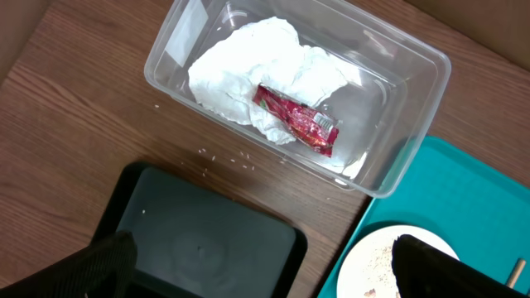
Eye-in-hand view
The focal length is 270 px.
1. From the tips of the fingers, how far forward along the approach axis is the black tray at (199, 241) (inches)?
That'd be 8.9 inches.
2. Does the end effector need a leftward or rightward shift to align with the black tray at (199, 241)?
That's left.
3. the napkin at (249, 79) less than 30 inches from the end effector fingertips
Yes or no?
Yes
